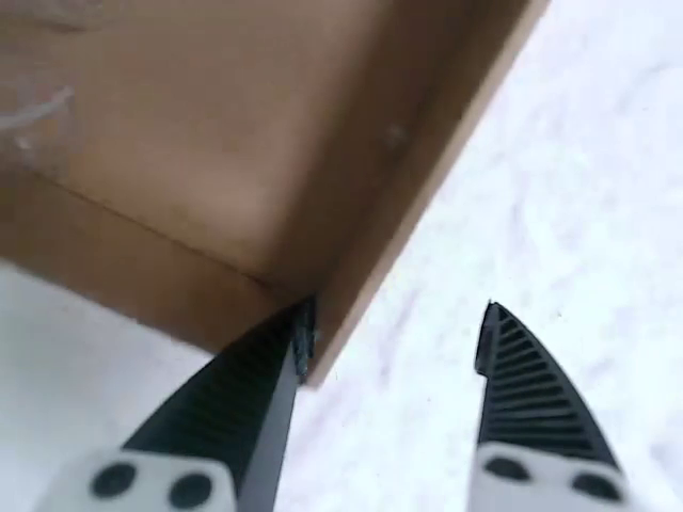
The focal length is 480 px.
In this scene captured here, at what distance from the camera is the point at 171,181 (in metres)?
0.177

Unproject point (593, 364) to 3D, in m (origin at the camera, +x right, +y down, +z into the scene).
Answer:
(0.103, 0.045, 0.194)

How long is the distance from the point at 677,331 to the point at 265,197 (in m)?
0.167

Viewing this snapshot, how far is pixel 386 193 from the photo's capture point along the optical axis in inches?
6.46

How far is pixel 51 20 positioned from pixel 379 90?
11.0 cm

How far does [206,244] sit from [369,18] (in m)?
0.098

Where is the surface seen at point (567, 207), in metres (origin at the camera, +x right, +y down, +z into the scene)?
(0.083, -0.016, 0.174)

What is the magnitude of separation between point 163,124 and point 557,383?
0.146 m

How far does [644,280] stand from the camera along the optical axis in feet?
0.598

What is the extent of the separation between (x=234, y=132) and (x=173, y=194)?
0.108 ft

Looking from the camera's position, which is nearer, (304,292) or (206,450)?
(206,450)

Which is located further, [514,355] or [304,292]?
[304,292]

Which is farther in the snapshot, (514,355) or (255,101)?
(255,101)

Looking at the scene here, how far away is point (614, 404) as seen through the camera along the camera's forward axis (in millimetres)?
200

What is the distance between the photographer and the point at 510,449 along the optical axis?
3.06 inches

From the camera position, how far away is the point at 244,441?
86 mm

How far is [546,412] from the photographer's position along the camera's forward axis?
0.089m

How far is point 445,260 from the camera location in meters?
0.182

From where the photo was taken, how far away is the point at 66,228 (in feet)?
0.526

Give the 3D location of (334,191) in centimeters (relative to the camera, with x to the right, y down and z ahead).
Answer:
(0.0, -2.2, 17.5)

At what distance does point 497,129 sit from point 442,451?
136mm
